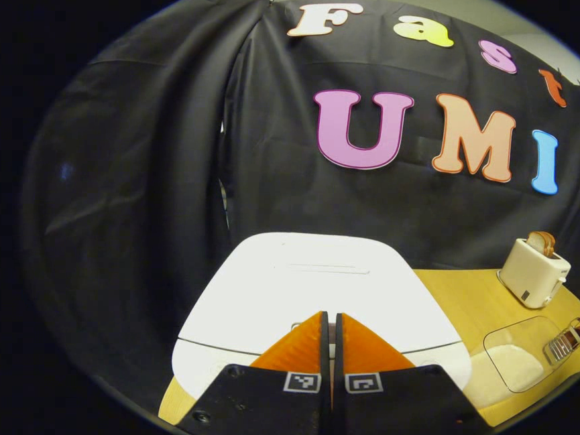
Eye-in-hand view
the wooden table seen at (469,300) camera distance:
369 mm.
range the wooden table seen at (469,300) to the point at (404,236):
332 mm.
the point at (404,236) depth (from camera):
640 mm.
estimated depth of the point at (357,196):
654 mm.
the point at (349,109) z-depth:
580 mm.
